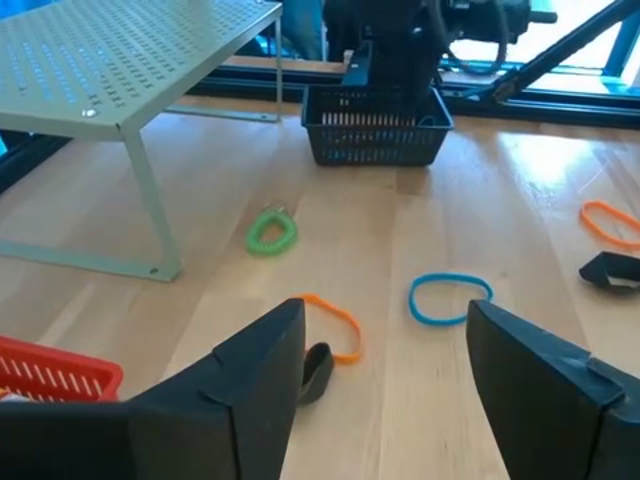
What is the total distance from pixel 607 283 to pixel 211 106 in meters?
0.51

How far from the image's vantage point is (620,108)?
0.56 metres

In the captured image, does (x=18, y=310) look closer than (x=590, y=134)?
Yes

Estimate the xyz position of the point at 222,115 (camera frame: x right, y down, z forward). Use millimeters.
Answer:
(-126, -161, 568)

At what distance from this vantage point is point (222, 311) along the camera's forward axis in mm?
318

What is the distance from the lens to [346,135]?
0.44 m

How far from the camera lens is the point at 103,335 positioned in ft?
0.99

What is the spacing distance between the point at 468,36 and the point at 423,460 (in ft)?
1.05

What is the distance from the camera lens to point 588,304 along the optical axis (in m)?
0.32

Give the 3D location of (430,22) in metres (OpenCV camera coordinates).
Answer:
(0.096, -0.190, 0.372)

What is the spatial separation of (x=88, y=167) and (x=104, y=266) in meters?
0.17

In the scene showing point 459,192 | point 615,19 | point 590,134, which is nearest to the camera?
point 459,192

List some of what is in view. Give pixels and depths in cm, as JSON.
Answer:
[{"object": "wooden table", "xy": [500, 187], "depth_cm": 44.0}]

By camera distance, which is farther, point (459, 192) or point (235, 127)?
point (235, 127)

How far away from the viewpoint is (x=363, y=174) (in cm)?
46.1

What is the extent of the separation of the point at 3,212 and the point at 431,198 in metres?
0.40

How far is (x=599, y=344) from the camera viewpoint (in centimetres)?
28.8

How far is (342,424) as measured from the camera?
25.0 cm
